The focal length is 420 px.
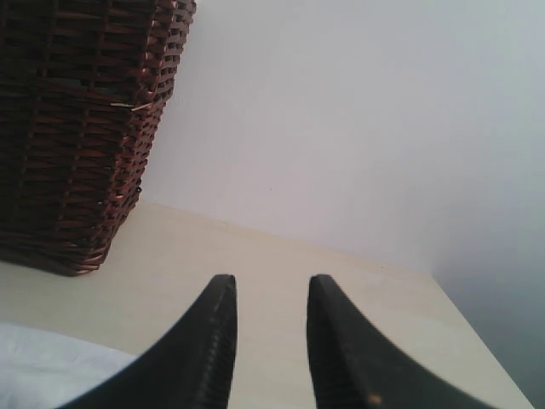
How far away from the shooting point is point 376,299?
0.62m

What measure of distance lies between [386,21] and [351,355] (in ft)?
1.98

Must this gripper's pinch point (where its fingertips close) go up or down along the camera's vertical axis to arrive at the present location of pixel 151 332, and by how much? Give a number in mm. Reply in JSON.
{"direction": "down", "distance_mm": 112}

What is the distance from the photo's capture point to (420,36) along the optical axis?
608 mm

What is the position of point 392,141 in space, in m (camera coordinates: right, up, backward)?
(0.191, 0.073, -0.665)

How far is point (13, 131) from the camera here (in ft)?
1.32

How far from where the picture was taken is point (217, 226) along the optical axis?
2.230 feet

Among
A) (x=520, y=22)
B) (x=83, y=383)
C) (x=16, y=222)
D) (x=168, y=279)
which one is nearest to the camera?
(x=83, y=383)

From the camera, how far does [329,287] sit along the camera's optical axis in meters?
0.11

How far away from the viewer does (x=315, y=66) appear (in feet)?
2.02

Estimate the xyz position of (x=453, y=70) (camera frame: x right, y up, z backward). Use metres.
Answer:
(0.271, 0.175, -0.628)

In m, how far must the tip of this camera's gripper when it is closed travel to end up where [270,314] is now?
0.41

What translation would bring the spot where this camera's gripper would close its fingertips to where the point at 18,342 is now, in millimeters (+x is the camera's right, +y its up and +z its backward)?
(-209, -96, -231)

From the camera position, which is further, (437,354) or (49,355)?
(437,354)

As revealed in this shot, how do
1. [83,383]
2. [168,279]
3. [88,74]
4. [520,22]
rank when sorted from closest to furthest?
[83,383] → [88,74] → [168,279] → [520,22]

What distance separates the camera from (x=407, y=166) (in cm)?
68.2

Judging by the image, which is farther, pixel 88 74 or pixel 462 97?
pixel 462 97

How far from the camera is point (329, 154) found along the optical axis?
668 millimetres

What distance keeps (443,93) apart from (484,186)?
17.8 centimetres

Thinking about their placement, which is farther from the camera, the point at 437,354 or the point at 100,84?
the point at 437,354

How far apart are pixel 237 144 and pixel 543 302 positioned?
2.120 ft

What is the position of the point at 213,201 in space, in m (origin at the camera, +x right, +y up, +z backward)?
(-0.095, -0.022, -0.689)

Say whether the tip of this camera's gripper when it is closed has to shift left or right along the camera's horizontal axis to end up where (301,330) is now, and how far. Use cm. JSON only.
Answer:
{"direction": "right", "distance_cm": 3.7}

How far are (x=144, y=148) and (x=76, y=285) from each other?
6.87 inches

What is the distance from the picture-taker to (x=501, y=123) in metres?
0.66

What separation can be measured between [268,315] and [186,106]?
1.075 ft
